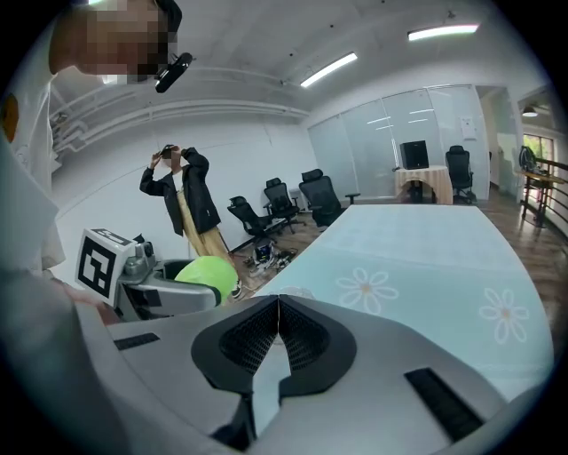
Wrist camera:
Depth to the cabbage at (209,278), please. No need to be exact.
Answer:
About 153 mm.
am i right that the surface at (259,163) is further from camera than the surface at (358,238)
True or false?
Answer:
true
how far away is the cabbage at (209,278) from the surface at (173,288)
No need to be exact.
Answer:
Around 48 mm.
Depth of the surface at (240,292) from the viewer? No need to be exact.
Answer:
Roughly 1532 mm from the viewpoint.
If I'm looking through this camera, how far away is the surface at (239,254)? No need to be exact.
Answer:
Maybe 2512 mm.
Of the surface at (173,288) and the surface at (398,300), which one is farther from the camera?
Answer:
I'd go with the surface at (398,300).
